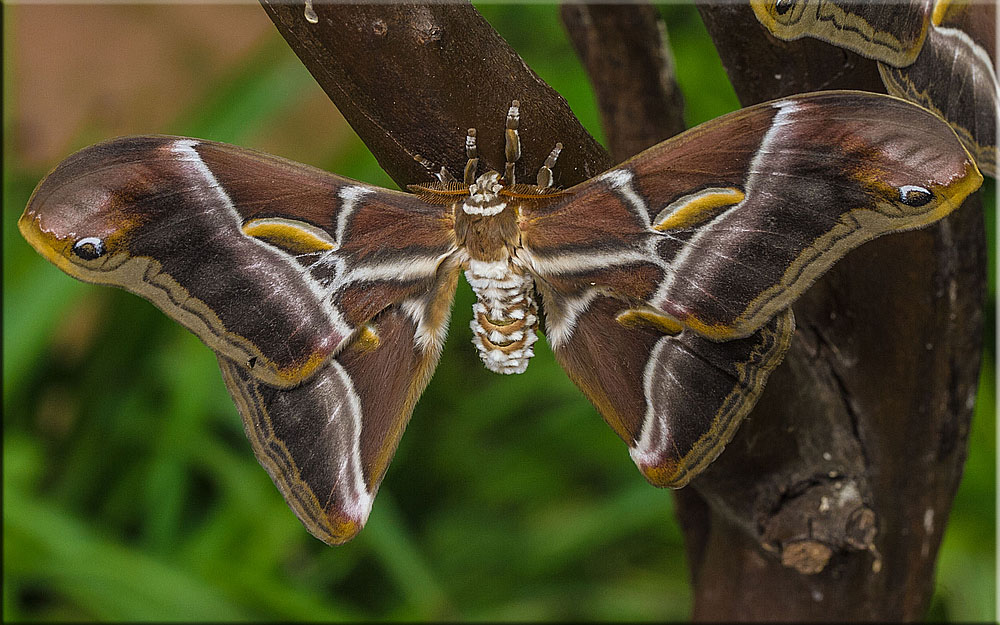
### The moth at <529, 260>, length end to end?
Roughly 12.5 cm.

